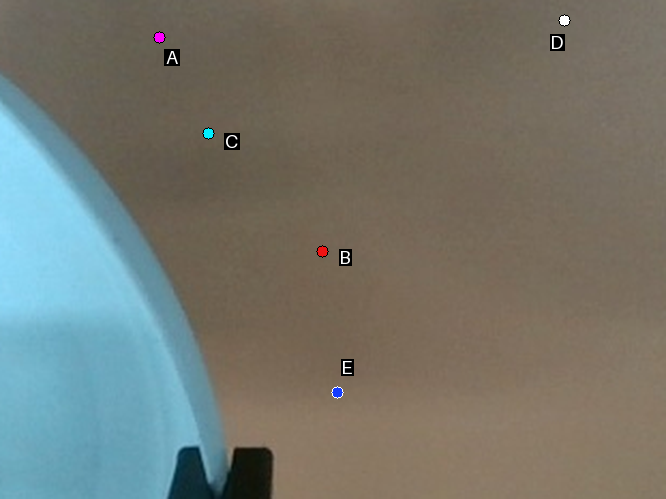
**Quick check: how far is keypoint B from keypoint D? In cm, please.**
16.5

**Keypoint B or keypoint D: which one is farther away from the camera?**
keypoint B

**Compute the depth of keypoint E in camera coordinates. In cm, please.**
47.8

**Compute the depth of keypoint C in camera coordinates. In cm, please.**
41.6

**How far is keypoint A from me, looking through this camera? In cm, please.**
39.7

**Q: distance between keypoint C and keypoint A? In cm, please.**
5.4

